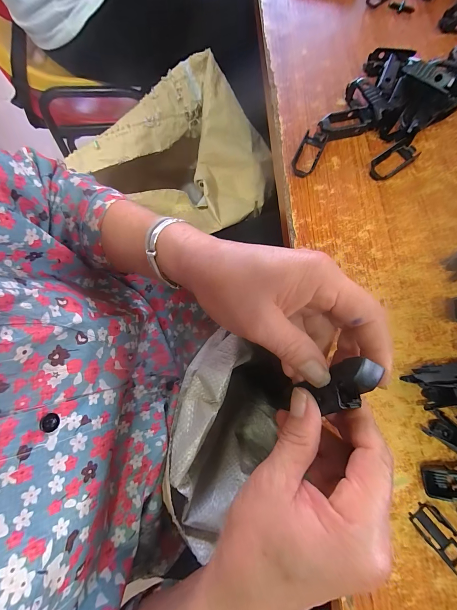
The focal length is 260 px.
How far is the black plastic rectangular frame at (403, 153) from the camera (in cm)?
25.7
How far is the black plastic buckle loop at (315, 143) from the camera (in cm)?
25.8
